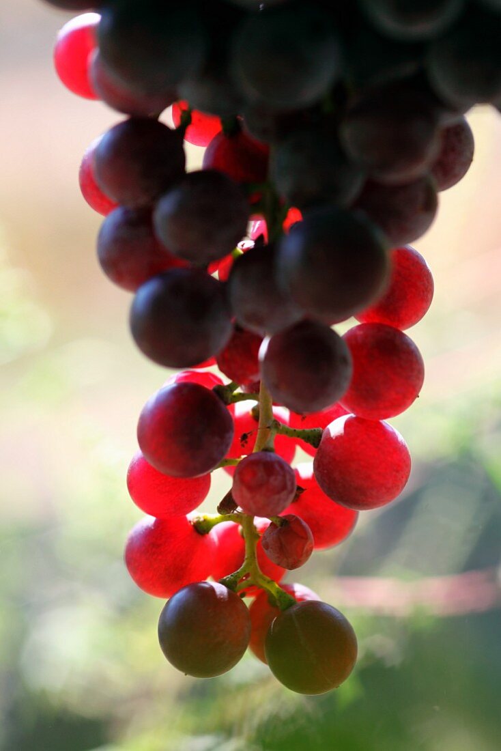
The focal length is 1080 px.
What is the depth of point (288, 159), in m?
0.161
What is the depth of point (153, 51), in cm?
15.5
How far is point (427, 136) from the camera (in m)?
0.157
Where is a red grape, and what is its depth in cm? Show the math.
Pixel: (204, 629)
Opposite edges: (189, 674), (218, 584)
Size in the image = √((218 - 189)² + (674 - 584)²) = 95 px
Actual size ≈ 1.8 cm
Depth = focal length × actual size / size in the image = 1080 × 1.8 / 95 = 20.5 cm
